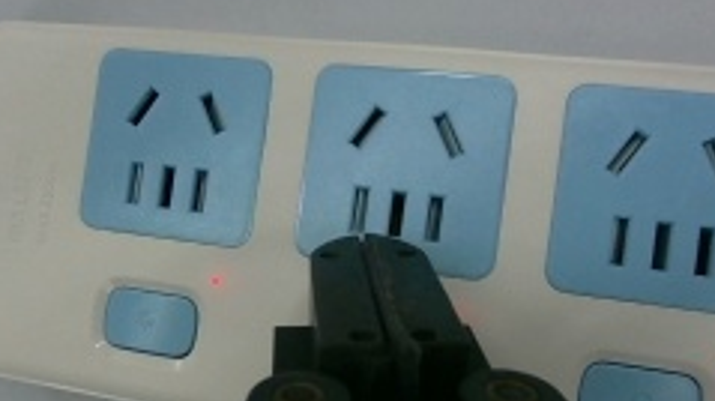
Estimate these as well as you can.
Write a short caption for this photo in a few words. Black gripper over a blue-and-white power strip
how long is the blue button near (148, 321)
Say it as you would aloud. two centimetres
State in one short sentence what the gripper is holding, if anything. The gripper does not appear to be holding anything.
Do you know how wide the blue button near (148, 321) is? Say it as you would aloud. one centimetre
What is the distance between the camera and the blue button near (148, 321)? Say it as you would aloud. twelve centimetres
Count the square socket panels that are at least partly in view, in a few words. Three socket panels
